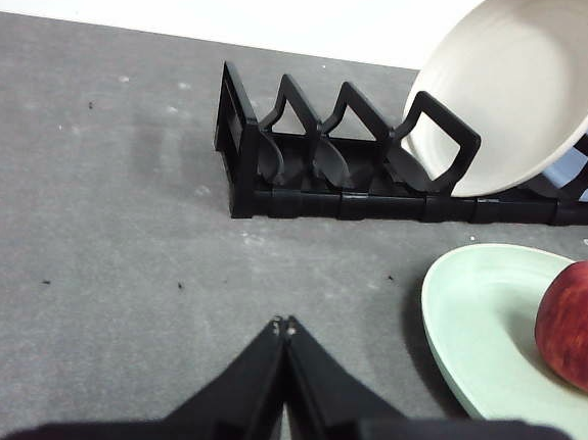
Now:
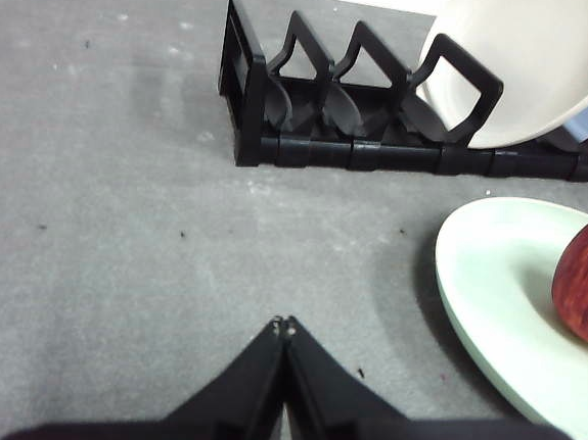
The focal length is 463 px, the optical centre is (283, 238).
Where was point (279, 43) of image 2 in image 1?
[271, 101]
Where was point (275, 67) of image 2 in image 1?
[267, 125]
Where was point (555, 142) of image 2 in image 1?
[536, 188]
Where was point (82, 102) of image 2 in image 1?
[85, 161]
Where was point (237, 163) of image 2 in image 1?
[232, 215]
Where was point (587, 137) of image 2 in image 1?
[566, 183]
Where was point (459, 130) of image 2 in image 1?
[442, 179]
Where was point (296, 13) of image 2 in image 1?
[286, 76]
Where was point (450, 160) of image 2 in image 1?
[435, 208]
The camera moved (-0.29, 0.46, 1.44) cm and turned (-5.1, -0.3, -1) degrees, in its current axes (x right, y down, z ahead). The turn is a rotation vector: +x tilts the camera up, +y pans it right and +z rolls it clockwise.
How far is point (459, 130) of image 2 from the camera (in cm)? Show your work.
In image 1: (442, 179)
Lens distortion: small
Without the rotation = (442, 179) rotated by (5.1, 0.3, 1) degrees = (449, 139)
Parallax in x = 449 - 459 = -10 px
Pixels from centre = 449 - 283 = 166 px
Depth = (focal length * move right - pixels from centre * move ahead) / parallax = (463 * (-0.29) - 166 * 1.44) / (-10) = (-134.27 - 239.04) / (-10) = -373.31 / (-10) = 37.3 cm
